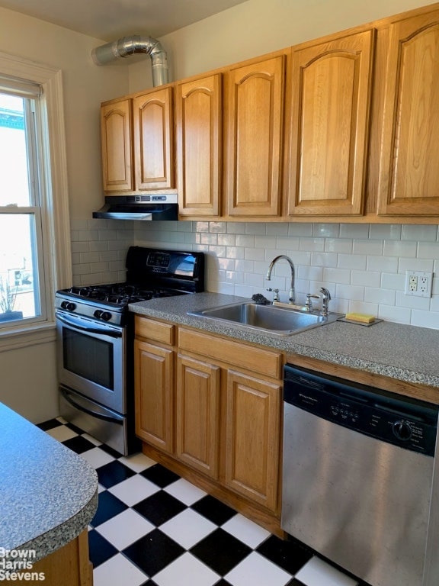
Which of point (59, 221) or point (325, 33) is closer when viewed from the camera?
point (325, 33)

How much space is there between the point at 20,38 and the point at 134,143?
0.91 meters

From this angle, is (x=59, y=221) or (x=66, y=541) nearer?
(x=66, y=541)

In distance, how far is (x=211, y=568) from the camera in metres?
1.76

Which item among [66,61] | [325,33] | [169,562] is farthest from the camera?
[66,61]

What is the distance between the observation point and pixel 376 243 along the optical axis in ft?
6.90

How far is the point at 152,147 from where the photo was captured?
2.65 metres

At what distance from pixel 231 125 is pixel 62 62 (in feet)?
4.65

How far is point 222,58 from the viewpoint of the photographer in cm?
259

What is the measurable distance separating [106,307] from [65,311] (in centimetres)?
47

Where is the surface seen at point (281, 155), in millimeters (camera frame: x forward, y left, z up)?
(2057, -304, 672)

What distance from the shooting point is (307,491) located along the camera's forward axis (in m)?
1.74

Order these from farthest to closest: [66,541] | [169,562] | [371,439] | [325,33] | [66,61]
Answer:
[66,61]
[325,33]
[169,562]
[371,439]
[66,541]

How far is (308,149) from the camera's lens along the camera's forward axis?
1.94 meters

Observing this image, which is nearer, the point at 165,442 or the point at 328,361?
the point at 328,361

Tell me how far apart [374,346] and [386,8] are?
1544mm

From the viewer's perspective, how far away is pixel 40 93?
2.76 m

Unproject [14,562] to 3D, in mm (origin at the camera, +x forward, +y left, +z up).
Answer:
(664, 323, -425)

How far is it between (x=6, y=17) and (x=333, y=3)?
1.92 meters

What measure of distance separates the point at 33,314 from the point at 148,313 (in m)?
1.08

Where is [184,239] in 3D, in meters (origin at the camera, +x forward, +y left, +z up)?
(3.06, 0.25, 0.39)

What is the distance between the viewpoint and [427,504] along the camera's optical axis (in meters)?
1.40

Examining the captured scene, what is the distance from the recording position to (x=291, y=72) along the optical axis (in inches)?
77.6
